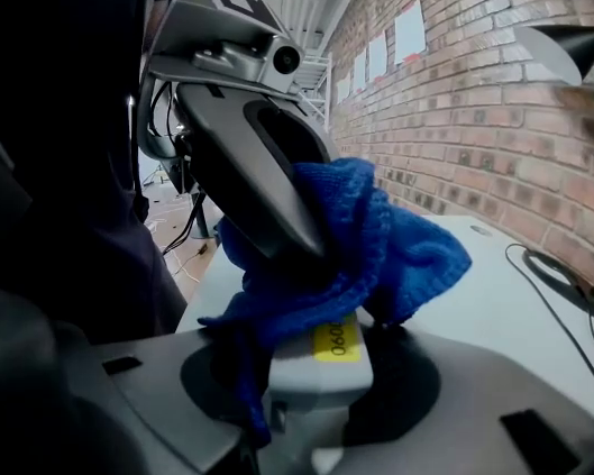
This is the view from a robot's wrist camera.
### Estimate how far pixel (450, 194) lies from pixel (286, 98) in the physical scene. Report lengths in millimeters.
approx 582 millimeters

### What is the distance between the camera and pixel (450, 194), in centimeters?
Looks like 40.9 centimeters.

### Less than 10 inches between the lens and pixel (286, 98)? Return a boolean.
true

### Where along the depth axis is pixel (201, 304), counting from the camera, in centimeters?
12.8 centimeters.

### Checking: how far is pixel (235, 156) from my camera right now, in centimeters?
Its depth is about 6.5 centimeters.

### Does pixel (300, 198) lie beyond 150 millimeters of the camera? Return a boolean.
false

